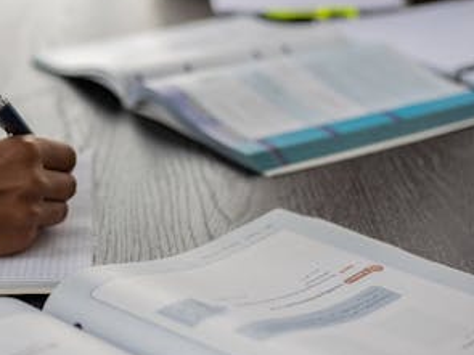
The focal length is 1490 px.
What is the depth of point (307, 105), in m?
1.498
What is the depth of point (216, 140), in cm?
142.1
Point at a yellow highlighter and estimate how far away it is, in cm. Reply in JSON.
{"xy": [314, 13], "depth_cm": 181.0}
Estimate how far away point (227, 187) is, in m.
1.358
